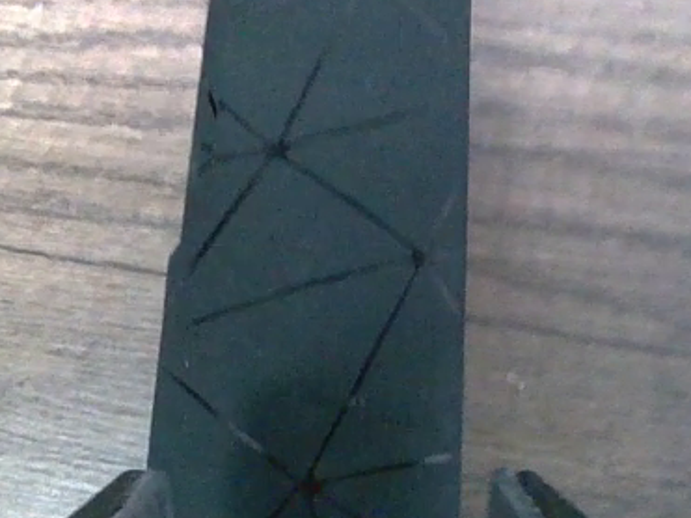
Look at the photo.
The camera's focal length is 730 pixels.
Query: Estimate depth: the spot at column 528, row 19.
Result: 16.6 centimetres
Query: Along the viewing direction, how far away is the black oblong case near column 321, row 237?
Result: 11.8 centimetres
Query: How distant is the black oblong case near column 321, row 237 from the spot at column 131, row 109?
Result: 7.2 centimetres
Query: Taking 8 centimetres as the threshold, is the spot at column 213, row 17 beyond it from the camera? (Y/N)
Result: Y
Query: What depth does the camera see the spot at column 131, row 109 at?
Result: 16.5 centimetres
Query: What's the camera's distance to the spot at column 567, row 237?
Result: 15.5 centimetres
